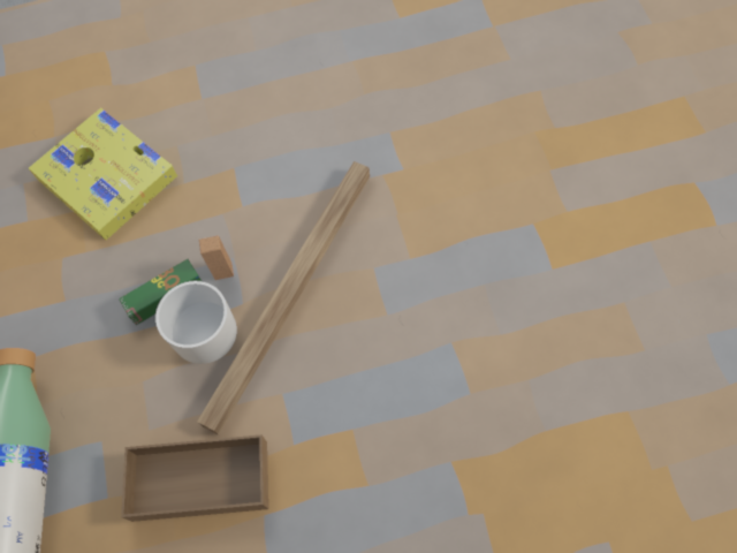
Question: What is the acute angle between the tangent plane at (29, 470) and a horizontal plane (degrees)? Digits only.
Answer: 63

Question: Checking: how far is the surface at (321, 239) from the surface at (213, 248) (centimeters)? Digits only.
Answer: 9.5

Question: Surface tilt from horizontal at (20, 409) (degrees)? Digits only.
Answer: 48

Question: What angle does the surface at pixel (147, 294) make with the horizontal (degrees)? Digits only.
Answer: 0

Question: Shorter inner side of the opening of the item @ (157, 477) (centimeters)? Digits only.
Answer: 4.8

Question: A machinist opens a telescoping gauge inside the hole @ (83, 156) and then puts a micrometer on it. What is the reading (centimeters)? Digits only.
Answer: 2.0

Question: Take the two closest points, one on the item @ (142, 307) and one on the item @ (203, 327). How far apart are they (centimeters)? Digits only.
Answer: 1.1

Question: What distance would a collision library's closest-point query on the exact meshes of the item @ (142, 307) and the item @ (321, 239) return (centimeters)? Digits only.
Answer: 6.4

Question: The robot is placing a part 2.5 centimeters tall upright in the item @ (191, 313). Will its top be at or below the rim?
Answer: Yep.

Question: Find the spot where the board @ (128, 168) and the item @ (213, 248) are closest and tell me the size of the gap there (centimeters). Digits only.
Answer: 9.4

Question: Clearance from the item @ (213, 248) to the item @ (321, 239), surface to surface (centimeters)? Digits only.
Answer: 4.5

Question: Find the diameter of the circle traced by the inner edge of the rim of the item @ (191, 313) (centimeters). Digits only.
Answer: 5.3

